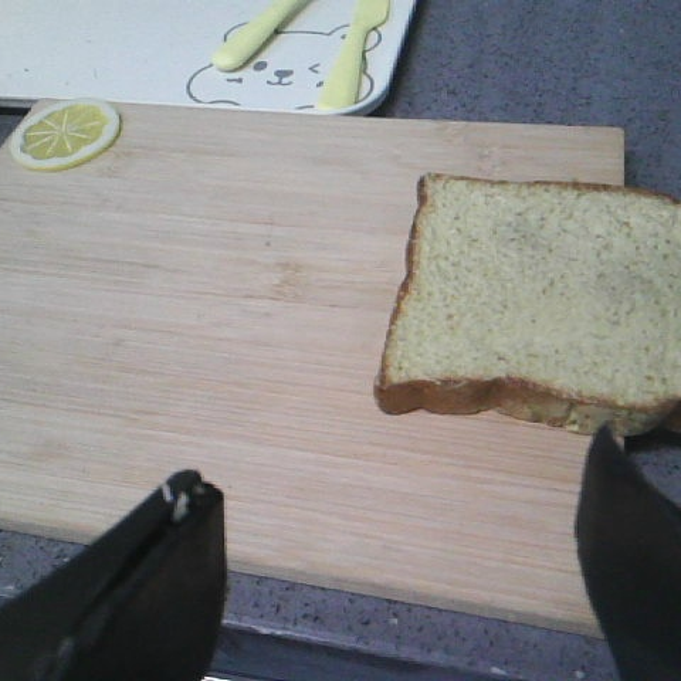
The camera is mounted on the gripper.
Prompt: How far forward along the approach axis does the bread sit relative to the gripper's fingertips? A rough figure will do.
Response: It's 6 inches.

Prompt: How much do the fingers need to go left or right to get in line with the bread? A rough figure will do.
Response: Roughly 3 inches right for the bread.

